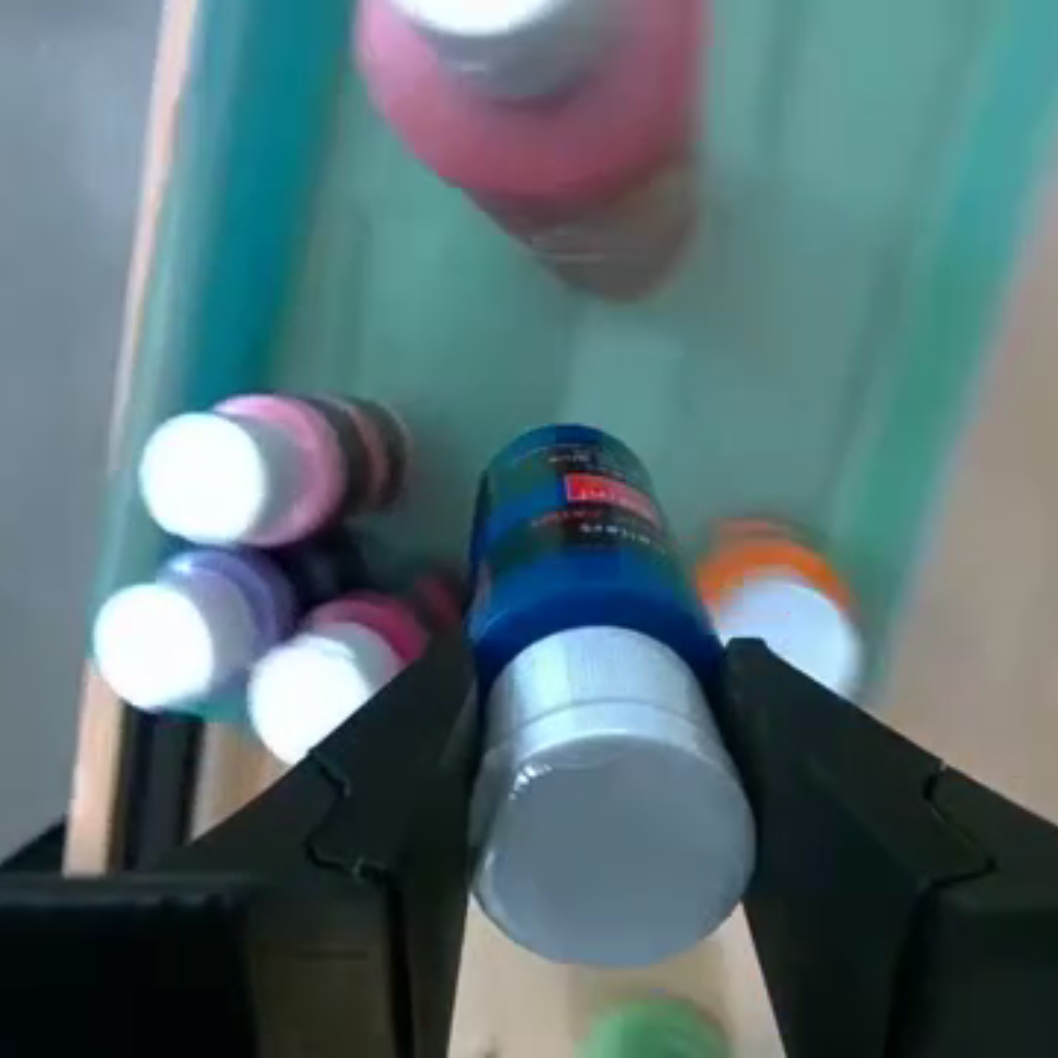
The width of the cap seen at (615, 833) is 2.3 cm.
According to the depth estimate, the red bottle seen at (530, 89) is 12.3 cm from the camera.
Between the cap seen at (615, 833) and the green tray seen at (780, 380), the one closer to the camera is the cap.
